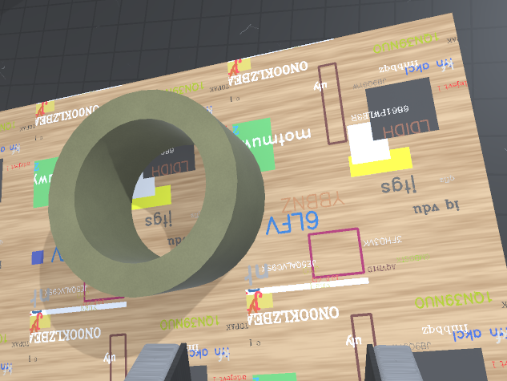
Q1. How far does the arm still need to advance before the fingertips are even with the roll of tape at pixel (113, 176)?
[A] 3.9 cm [B] 6.5 cm [C] 10.9 cm [D] 18.1 cm
A1. C

Q2. How far does the arm still need to advance before the fingertips are even with pixel (3, 165)?
[A] 35.1 cm [B] 15.4 cm [C] 53.1 cm [D] 23.3 cm
A2. B

Q3. How far does the arm still need to advance before the fingertips are even with pixel (452, 365)?
[A] 8.9 cm [B] 5.0 cm
A3. B

Q4. How far does the arm still need to advance before the fingertips are even with pixel (213, 10)?
[A] 17.8 cm [B] 43.0 cm [C] 27.7 cm
A4. A

Q5. Work out how much the end effector should move sideways and vertically to point at pixel (452, 365).
[A] right: 8.7 cm and down: 4.7 cm [B] left: 8.7 cm and down: 4.7 cm [C] right: 8.7 cm and up: 4.7 cm [D] left: 8.7 cm and up: 4.7 cm
A5. A

Q6. Sideways, where's the roll of tape compared to the fingertips?
[A] left: 10.8 cm [B] right: 10.8 cm
A6. A

